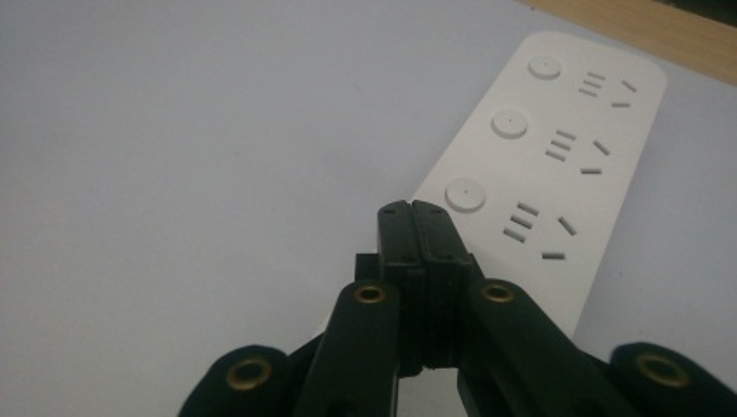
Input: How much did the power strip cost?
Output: Can't tell from the photo
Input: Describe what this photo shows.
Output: A white power strip with round buttons and groups of slotted sockets lies on a plain, pale surface. A dark gripper with its jaws closed reaches in from the bottom and covers part of the strip. A light brown, wood-like edge shows at the top right.
Input: Now determine: the surface at (565,162) or the surface at (165,129), which is farther from the camera?
Output: The surface at (165,129)
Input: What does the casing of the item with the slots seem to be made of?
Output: White plastic
Input: Check whether the surface at (120,79) lies at a greater depth than the power strip at pixel (557,164).
Output: Yes
Input: depth of the surface at (108,207)
Output: 18.9 cm
